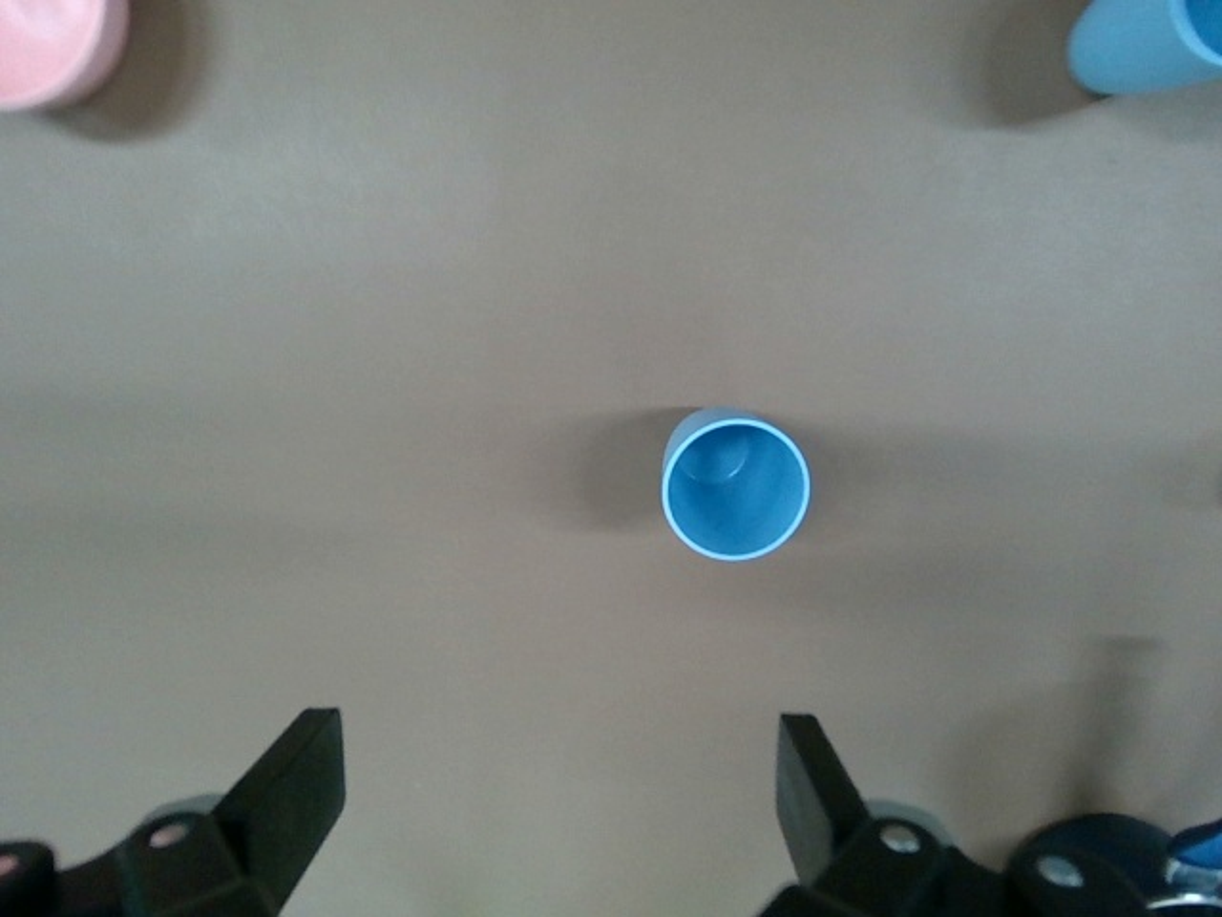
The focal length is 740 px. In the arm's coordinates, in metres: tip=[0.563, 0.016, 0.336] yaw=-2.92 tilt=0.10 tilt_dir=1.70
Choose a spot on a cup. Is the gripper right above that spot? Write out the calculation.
Cup: pixel (736, 476)
Going straight down, the gripper lands at: (599, 442)
Gap right in the picture ~ 0.090 m
Gap up in the picture ~ -0.020 m
Picture right, in the arm's axes = (cos(yaw), sin(yaw)) = (cos(-2.92), sin(-2.92)) = (-0.976, -0.220)
Picture up, in the arm's axes = (-sin(yaw), cos(yaw)) = (0.220, -0.976)
Move = gap right * picture right + gap up * picture up = 0.090 * (-0.976, -0.220) + (-0.020) * (0.220, -0.976) = (-0.092, 0.000) m
Goal = tip + move = (0.563, 0.016) + (-0.092, 0.000) = (0.471, 0.016) m
Distance to move = sqrt((-0.092)**2 + 0.000**2) = 0.092 m
Lined up (within 0.02 m)? 0.092 >= 0.02, so no
